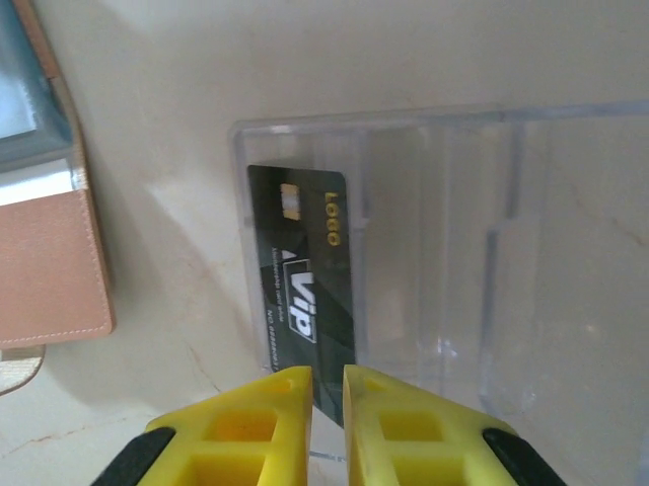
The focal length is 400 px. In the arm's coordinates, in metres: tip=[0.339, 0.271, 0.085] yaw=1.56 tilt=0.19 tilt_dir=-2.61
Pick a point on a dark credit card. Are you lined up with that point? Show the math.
Dark credit card: pixel (302, 294)
Spot straight below the gripper: (336, 329)
Error right in the image ≈ -0.011 m
Error up in the image ≈ 0.008 m
Image right, in the arm's axes = (cos(yaw), sin(yaw)) = (cos(1.56), sin(1.56)) = (0.011, 1.000)
Image up, in the arm's axes = (-sin(yaw), cos(yaw)) = (-1.000, 0.011)
Move = error right × image right + error up × image up = -0.011 × (0.011, 1.000) + 0.008 × (-1.000, 0.011) = (-0.008, -0.011) m
New position = tip + move = (0.339, 0.271) + (-0.008, -0.011) = (0.331, 0.260) m
Length of the move = √((-0.008)² + (-0.011)²) = 0.014 m
Lined up (within 0.02 m)? 0.014 < 0.02, so yes
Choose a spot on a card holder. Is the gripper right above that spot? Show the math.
Card holder: pixel (46, 264)
Spot straight below the gripper: (336, 329)
Error right in the image ≈ -0.119 m
Error up in the image ≈ 0.003 m
Image right, in the arm's axes = (cos(yaw), sin(yaw)) = (cos(1.56), sin(1.56)) = (0.011, 1.000)
Image up, in the arm's axes = (-sin(yaw), cos(yaw)) = (-1.000, 0.011)
Move = error right × image right + error up × image up = -0.119 × (0.011, 1.000) + 0.003 × (-1.000, 0.011) = (-0.004, -0.119) m
New position = tip + move = (0.339, 0.271) + (-0.004, -0.119) = (0.335, 0.152) m
Length of the move = √((-0.004)² + (-0.119)²) = 0.119 m
Lined up (within 0.02 m)? 0.119 ≥ 0.02, so no
